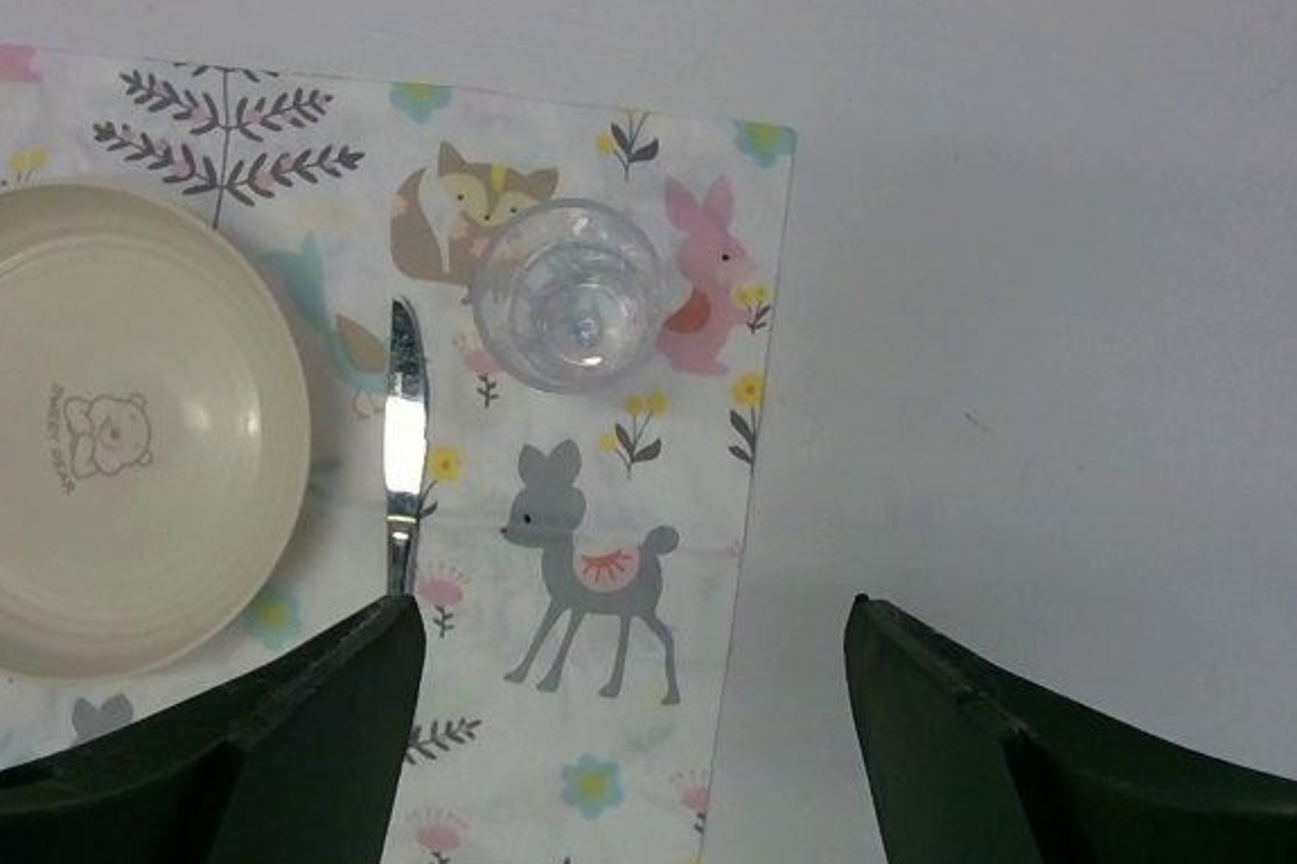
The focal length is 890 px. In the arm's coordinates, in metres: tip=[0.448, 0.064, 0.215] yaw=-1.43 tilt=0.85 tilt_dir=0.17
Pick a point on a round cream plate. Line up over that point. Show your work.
Round cream plate: pixel (111, 411)
Going straight down, the gripper lands at: (653, 543)
Gap right in the image ≈ -0.224 m
Gap up in the image ≈ 0.055 m
Image right, in the arm's axes = (cos(yaw), sin(yaw)) = (cos(-1.43), sin(-1.43)) = (0.140, -0.990)
Image up, in the arm's axes = (-sin(yaw), cos(yaw)) = (0.990, 0.140)
Move = gap right × image right + gap up × image up = -0.224 × (0.140, -0.990) + 0.055 × (0.990, 0.140) = (0.023, 0.229) m
New position = tip + move = (0.448, 0.064) + (0.023, 0.229) = (0.471, 0.293) m
Length of the move = √(0.023² + 0.229²) = 0.230 m
Lined up before moving (within 0.02 m)? 0.230 ≥ 0.02, so no
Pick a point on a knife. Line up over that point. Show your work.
Knife: pixel (407, 404)
Going straight down, the gripper lands at: (653, 543)
Gap right in the image ≈ -0.099 m
Gap up in the image ≈ 0.056 m
Image right, in the arm's axes = (cos(yaw), sin(yaw)) = (cos(-1.43), sin(-1.43)) = (0.140, -0.990)
Image up, in the arm's axes = (-sin(yaw), cos(yaw)) = (0.990, 0.140)
Move = gap right × image right + gap up × image up = -0.099 × (0.140, -0.990) + 0.056 × (0.990, 0.140) = (0.042, 0.106) m
New position = tip + move = (0.448, 0.064) + (0.042, 0.106) = (0.490, 0.170) m
Length of the move = √(0.042² + 0.106²) = 0.114 m
Lined up before moving (within 0.02 m)? 0.114 ≥ 0.02, so no
